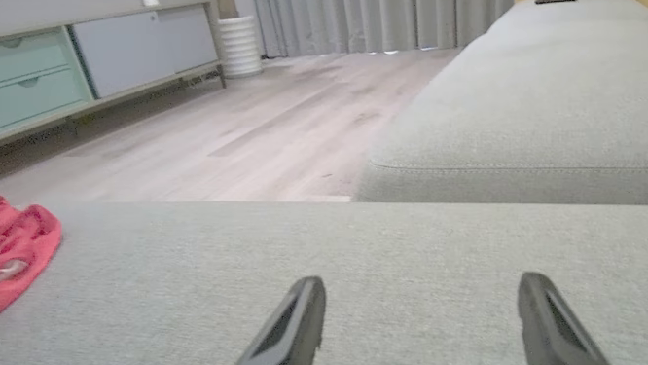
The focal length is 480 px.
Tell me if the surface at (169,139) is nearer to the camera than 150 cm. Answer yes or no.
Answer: no
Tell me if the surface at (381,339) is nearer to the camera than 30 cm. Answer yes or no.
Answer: yes
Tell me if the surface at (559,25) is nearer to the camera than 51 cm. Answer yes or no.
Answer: no
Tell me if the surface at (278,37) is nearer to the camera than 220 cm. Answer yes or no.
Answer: no
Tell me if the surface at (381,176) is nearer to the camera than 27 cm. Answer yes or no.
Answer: no
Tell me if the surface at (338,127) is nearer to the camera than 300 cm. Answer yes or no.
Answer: yes
